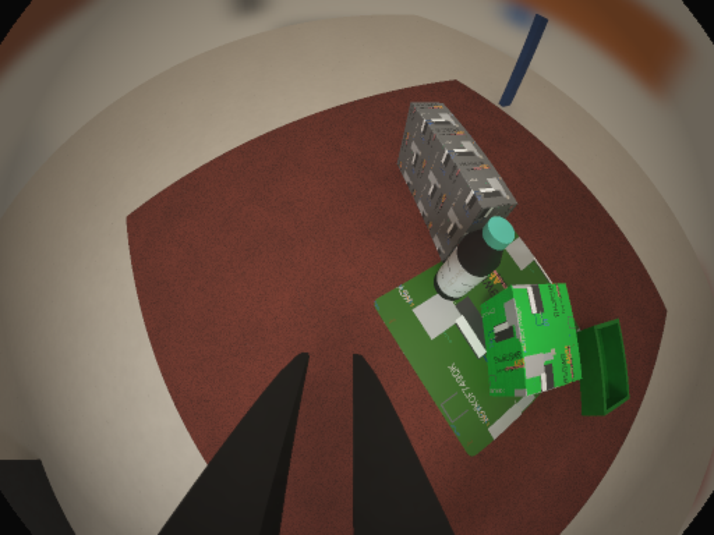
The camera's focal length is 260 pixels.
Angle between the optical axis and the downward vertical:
24 degrees
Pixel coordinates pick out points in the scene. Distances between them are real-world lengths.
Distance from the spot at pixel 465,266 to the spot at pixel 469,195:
7.7 cm
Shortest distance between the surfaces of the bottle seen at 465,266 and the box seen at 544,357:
2.9 cm
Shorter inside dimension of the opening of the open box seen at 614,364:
7.2 cm
